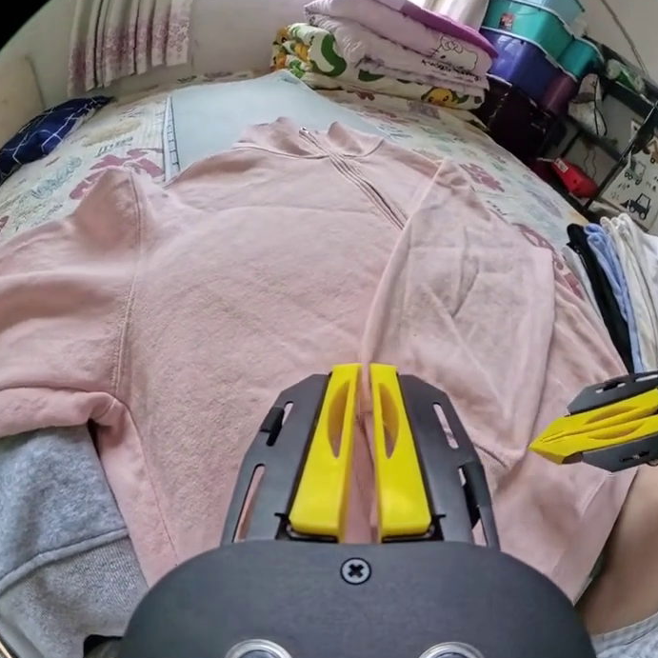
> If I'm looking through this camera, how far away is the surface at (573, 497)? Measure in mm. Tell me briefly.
The camera is separated from the surface at (573, 497) by 228 mm.
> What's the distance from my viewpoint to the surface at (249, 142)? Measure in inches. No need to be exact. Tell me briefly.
Seen from the camera, the surface at (249, 142) lies at a depth of 21 in.
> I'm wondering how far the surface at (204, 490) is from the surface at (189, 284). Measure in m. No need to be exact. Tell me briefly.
The surface at (189, 284) and the surface at (204, 490) are 0.23 m apart.
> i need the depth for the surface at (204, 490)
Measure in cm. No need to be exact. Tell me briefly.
Looking through the camera, the surface at (204, 490) is about 20 cm away.
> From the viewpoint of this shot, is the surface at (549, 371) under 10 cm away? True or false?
false
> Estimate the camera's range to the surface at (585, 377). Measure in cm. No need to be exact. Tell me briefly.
Seen from the camera, the surface at (585, 377) lies at a depth of 34 cm.
